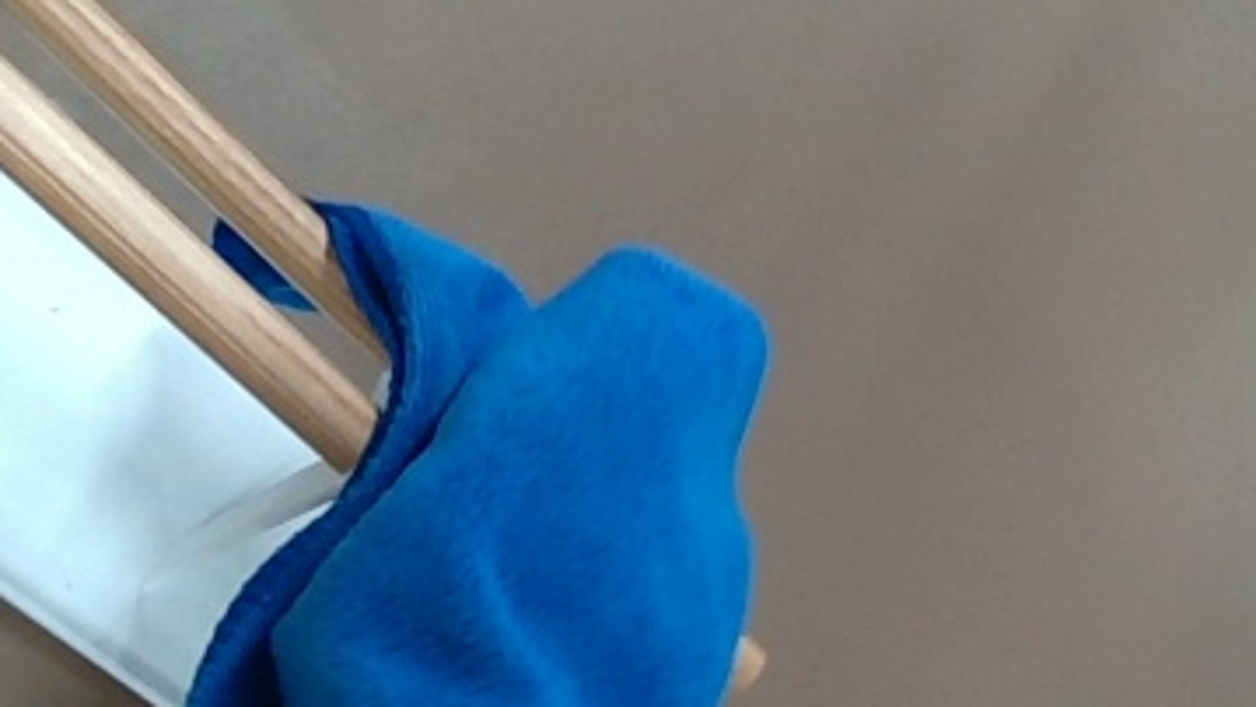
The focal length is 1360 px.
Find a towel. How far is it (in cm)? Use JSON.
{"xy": [502, 624], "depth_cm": 22.2}
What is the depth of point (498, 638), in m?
0.221
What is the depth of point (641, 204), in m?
0.495
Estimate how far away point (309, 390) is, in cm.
25.8
